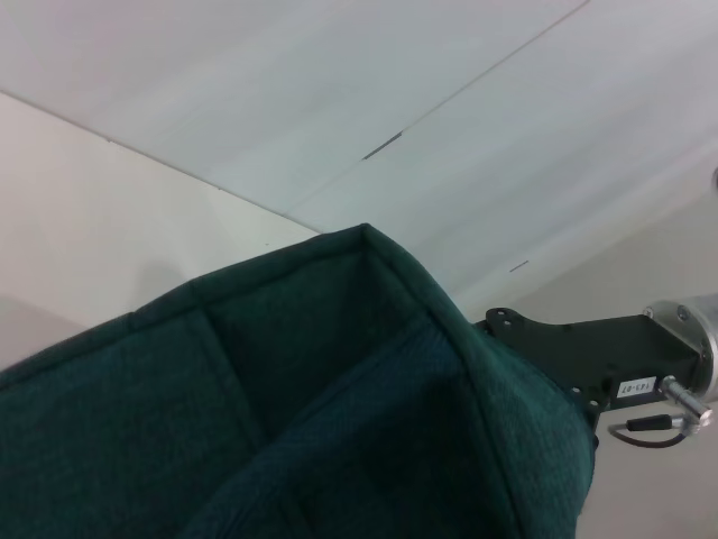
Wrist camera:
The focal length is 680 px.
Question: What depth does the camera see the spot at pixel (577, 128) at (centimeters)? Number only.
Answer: 81.5

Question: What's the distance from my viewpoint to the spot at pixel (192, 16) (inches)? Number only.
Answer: 16.0

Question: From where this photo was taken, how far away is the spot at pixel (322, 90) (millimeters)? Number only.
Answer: 529

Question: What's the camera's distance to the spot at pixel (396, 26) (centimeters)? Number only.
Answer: 49.8

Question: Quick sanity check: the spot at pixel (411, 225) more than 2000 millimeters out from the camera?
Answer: no

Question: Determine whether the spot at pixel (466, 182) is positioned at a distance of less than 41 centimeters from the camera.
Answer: no

